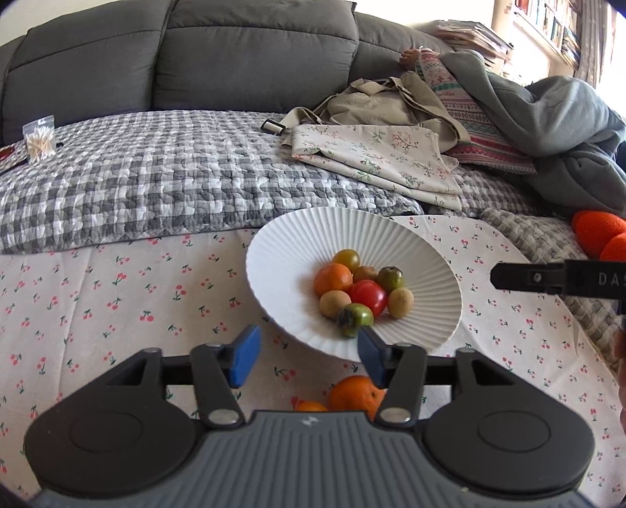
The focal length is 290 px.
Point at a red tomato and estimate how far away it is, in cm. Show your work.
Position in the image: (369, 293)
Endpoints: (352, 285), (386, 306)
Size in pixels = √((386 - 352)² + (306 - 285)²) = 40 px
Actual size ≈ 3.7 cm
Depth = focal length · actual size / size in pixels = 290 · 3.7 / 40 = 26.8 cm
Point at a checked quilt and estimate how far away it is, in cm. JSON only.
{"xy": [176, 176], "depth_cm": 33.6}
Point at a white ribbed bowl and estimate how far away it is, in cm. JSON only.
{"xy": [290, 250], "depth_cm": 30.3}
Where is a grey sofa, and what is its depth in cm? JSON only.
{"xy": [235, 59], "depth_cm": 63.2}
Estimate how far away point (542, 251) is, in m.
0.366
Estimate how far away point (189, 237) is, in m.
0.327
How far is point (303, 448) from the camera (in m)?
0.051
